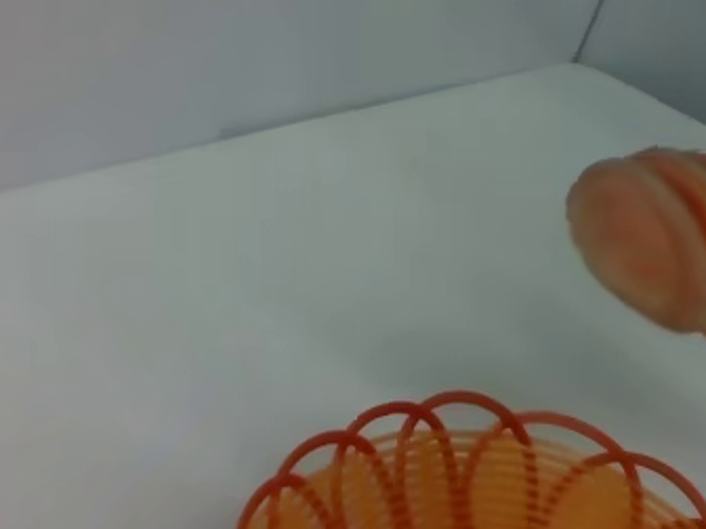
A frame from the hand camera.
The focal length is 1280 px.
What's the range from the camera to point (267,234)? Measure in centimetres.
Roughly 59.7 cm.
For this image, determine the depth of point (257,425). Measure in centimetres.
Roughly 47.5 cm.
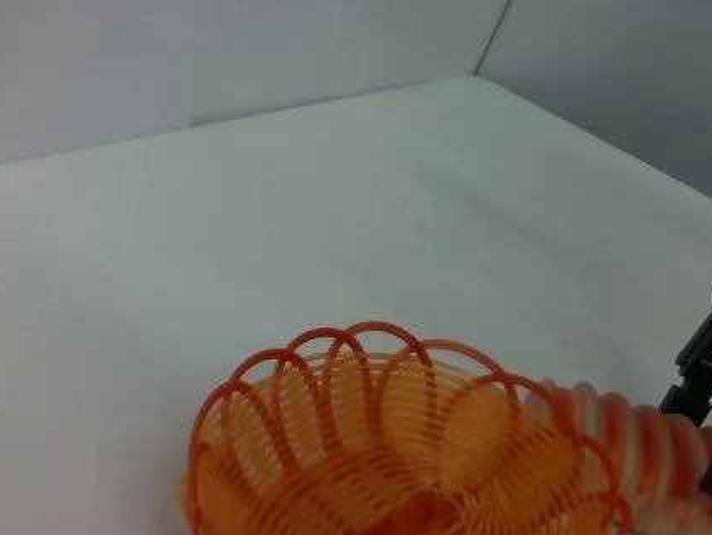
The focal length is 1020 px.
What's the range from the camera to point (333,201)? Measure in centimetres.
Roughly 64.3 cm.
For this image, determine the depth of point (91,453). Measure in centimetres.
Roughly 39.6 cm.
